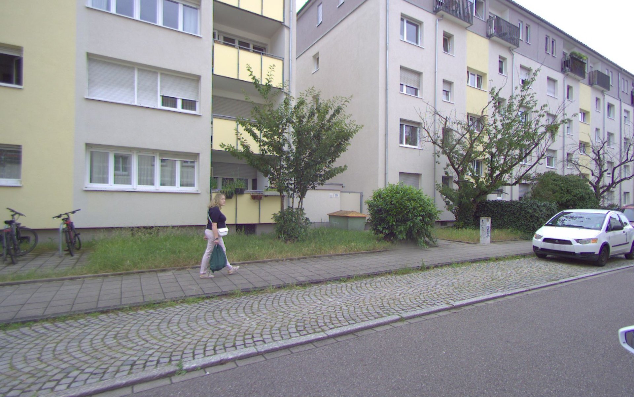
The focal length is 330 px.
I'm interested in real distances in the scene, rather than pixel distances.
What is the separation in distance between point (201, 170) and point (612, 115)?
40618mm

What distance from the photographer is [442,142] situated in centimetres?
1761

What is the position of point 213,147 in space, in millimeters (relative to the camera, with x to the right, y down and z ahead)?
(-4040, -1968, 12447)

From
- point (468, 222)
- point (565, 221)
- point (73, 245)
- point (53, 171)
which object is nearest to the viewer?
point (73, 245)

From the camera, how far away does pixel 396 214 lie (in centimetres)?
1070

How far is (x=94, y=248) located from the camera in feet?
25.6

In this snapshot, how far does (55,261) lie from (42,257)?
0.82m

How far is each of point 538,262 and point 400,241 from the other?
157 inches

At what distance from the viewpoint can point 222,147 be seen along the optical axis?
10799 mm

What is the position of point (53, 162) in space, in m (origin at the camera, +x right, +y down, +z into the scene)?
(-8.08, -1.11, 9.86)

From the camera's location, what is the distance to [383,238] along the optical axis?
10.6 metres

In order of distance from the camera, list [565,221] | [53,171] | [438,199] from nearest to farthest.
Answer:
1. [53,171]
2. [565,221]
3. [438,199]

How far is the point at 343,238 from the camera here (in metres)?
10.4

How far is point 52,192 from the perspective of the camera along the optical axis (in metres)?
9.87

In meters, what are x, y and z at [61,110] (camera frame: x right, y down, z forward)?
(-7.92, -2.68, 9.98)

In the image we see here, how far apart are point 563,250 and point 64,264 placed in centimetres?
1251

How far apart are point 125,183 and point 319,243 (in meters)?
7.07

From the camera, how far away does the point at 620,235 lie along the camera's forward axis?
9.90 metres

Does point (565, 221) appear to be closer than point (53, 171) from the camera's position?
No

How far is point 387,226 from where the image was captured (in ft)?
36.1

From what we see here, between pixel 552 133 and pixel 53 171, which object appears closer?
pixel 53 171

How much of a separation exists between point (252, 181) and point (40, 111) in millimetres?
7871

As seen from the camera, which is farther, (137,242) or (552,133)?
(552,133)
